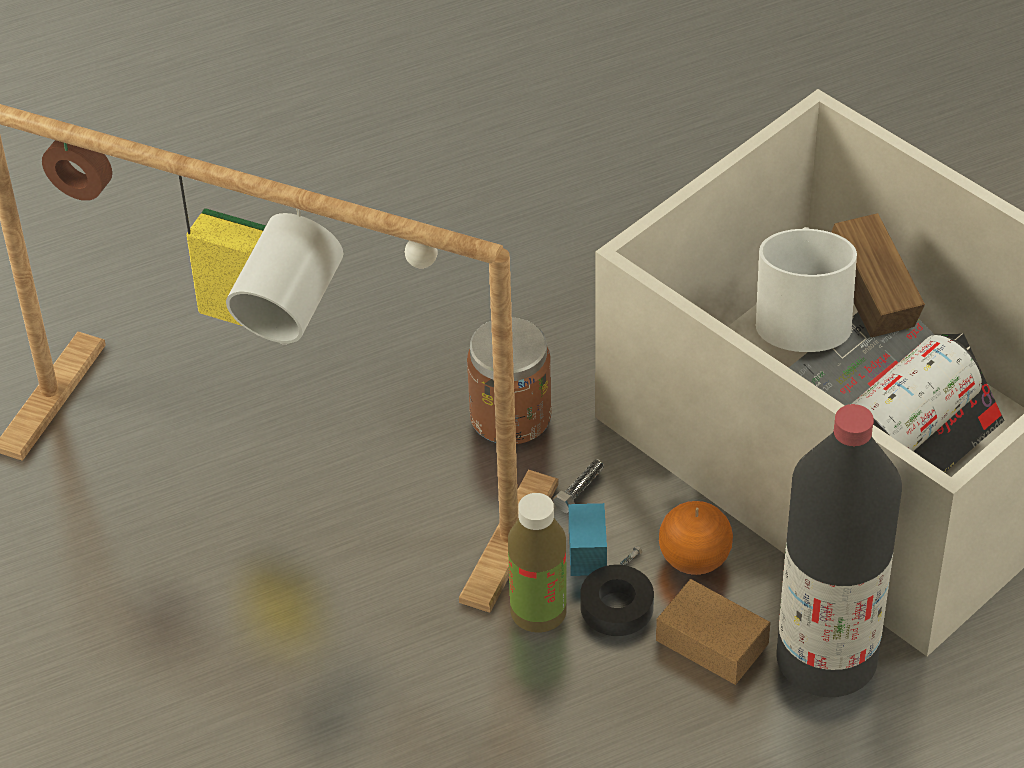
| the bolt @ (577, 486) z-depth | 234 cm. |
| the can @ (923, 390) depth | 220 cm. |
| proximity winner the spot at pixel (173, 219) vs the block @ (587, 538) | The block @ (587, 538). |
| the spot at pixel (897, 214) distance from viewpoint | 239 cm. |
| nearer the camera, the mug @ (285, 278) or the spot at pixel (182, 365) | The mug @ (285, 278). |
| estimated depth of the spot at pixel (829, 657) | 215 cm. |
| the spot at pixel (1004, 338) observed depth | 237 cm. |
